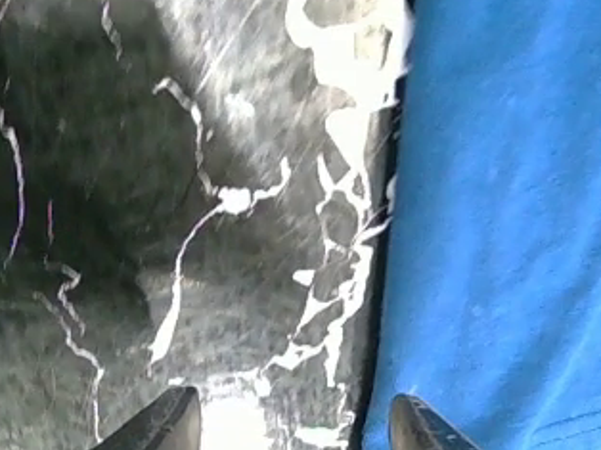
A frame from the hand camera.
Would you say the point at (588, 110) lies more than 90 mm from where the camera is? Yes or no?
Yes
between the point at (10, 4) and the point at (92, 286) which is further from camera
The point at (92, 286)
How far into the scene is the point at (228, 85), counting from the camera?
Approximately 143 mm
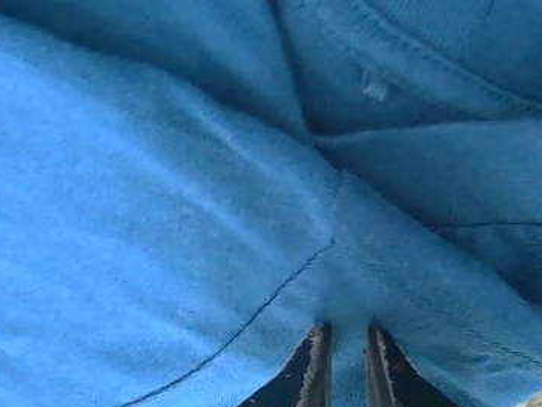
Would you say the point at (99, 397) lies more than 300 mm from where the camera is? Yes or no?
No
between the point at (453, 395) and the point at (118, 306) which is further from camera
The point at (118, 306)
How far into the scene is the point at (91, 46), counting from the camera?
Approximately 131 mm
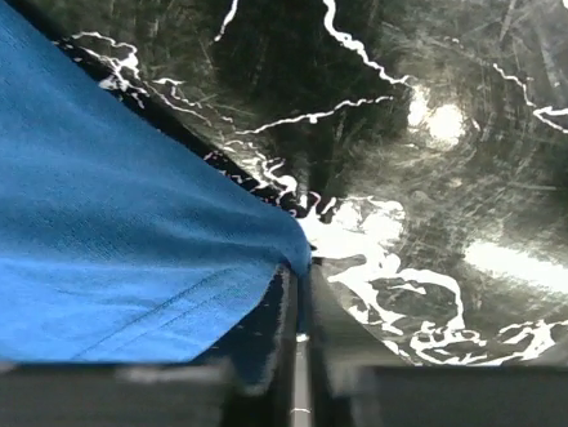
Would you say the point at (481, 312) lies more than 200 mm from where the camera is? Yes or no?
No
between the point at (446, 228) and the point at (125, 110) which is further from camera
The point at (446, 228)
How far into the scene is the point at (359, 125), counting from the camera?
Approximately 116 mm
